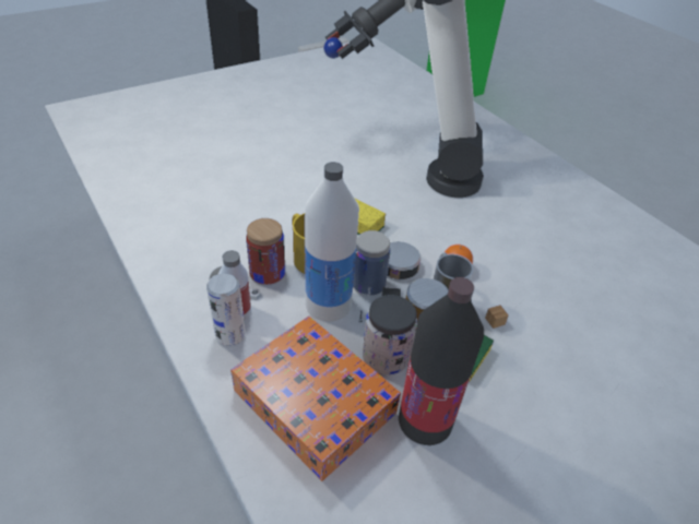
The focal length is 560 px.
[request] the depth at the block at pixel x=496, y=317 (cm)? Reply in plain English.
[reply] The block at pixel x=496, y=317 sits 102.6 cm from the camera.
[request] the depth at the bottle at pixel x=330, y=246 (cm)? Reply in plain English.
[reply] The bottle at pixel x=330, y=246 sits 90.5 cm from the camera.
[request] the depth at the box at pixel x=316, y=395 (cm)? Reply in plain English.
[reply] The box at pixel x=316, y=395 sits 84.8 cm from the camera.
